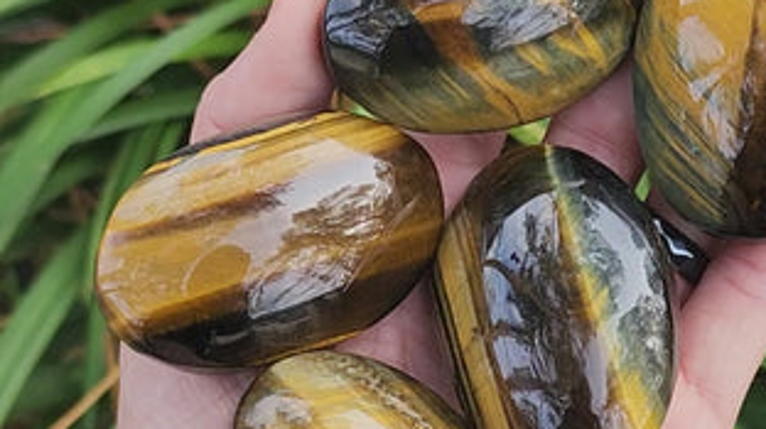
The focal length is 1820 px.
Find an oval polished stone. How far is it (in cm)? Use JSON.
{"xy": [268, 241], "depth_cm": 28.1}
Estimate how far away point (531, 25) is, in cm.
29.3
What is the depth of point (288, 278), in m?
0.282
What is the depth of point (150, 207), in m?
0.283
